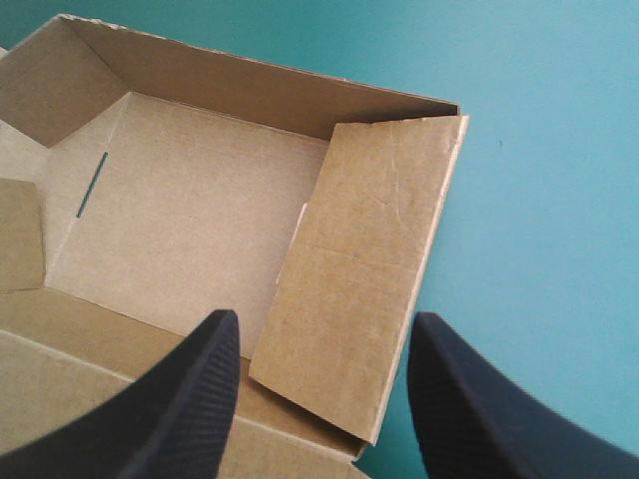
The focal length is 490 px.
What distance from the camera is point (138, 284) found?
0.39m

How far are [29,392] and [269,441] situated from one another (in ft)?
0.46

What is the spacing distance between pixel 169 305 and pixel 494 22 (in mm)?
337

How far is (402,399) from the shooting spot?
339mm

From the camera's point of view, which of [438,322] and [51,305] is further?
[51,305]

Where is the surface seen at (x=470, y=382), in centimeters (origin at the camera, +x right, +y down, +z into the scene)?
(2.7, 2.9, 8.7)

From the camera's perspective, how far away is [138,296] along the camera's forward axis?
15.22 inches

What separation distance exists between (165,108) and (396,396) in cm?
29.6

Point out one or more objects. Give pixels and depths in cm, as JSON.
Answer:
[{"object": "tray floor", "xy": [181, 210], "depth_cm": 39.8}]

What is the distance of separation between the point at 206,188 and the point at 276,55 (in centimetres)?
12.7

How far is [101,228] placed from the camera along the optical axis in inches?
15.92

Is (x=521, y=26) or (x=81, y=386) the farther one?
(x=521, y=26)

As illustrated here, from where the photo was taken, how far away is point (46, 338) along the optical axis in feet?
0.99

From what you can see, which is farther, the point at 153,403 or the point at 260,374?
the point at 260,374

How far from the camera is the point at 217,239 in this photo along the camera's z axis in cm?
38.8

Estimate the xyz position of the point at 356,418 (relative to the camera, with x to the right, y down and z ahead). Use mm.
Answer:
(19, 102, 249)

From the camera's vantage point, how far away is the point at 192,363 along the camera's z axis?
0.297 feet

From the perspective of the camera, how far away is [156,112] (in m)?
0.42
